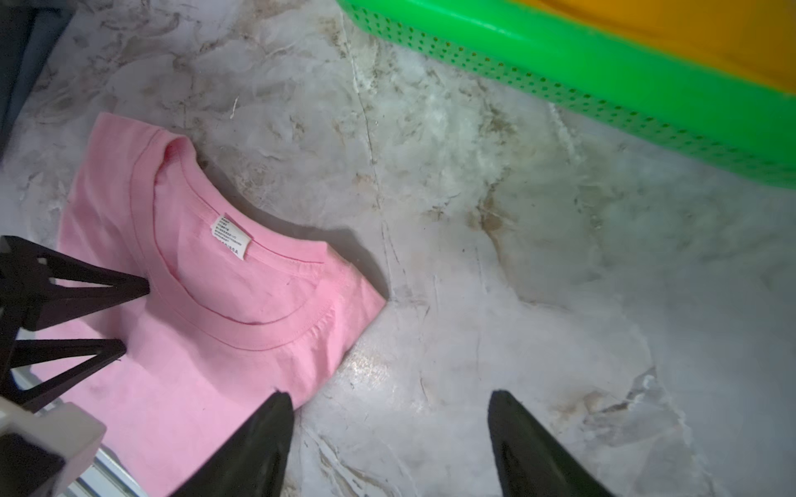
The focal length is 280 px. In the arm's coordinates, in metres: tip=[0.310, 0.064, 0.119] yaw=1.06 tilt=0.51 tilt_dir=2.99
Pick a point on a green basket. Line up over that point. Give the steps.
Green basket: at (714, 116)
Where the gripper would land: (423, 325)
Error right in the image ≈ 0.097 m
Error up in the image ≈ 0.089 m
Image right, in the arm's axes = (cos(yaw), sin(yaw)) = (cos(1.06), sin(1.06)) = (0.489, 0.872)
Image up, in the arm's axes = (-sin(yaw), cos(yaw)) = (-0.872, 0.489)
Move = error right * image right + error up * image up = 0.097 * (0.489, 0.872) + 0.089 * (-0.872, 0.489) = (-0.030, 0.128) m
New position = tip + move = (0.310, 0.064) + (-0.030, 0.128) = (0.280, 0.192) m
Distance to move = sqrt((-0.030)^2 + 0.128^2) = 0.131 m
Lined up to begin with (within 0.02 m)? 0.131 >= 0.02, so no
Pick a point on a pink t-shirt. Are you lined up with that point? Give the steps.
Pink t-shirt: at (239, 328)
Where the gripper would land: (423, 325)
Error right in the image ≈ -0.139 m
Error up in the image ≈ -0.007 m
Image right, in the arm's axes = (cos(yaw), sin(yaw)) = (cos(1.06), sin(1.06)) = (0.489, 0.872)
Image up, in the arm's axes = (-sin(yaw), cos(yaw)) = (-0.872, 0.489)
Move = error right * image right + error up * image up = -0.139 * (0.489, 0.872) + (-0.007) * (-0.872, 0.489) = (-0.062, -0.125) m
New position = tip + move = (0.310, 0.064) + (-0.062, -0.125) = (0.248, -0.061) m
Distance to move = sqrt((-0.062)^2 + (-0.125)^2) = 0.140 m
Lined up (within 0.02 m)? 0.140 >= 0.02, so no
